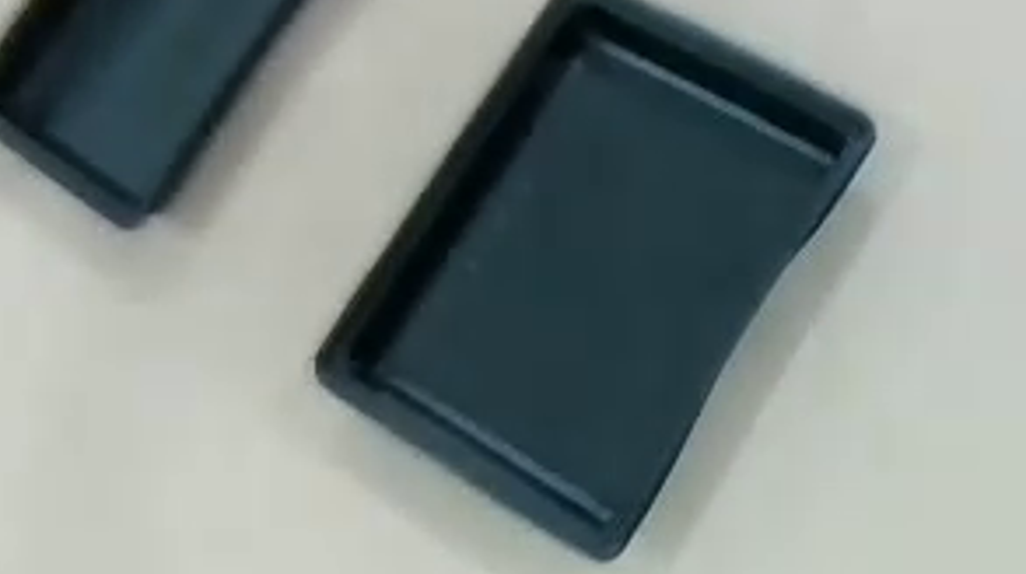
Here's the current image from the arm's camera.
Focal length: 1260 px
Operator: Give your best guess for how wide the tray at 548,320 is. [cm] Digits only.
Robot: 13.1
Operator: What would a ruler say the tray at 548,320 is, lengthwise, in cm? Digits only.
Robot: 18.7
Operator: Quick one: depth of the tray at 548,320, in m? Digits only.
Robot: 0.480
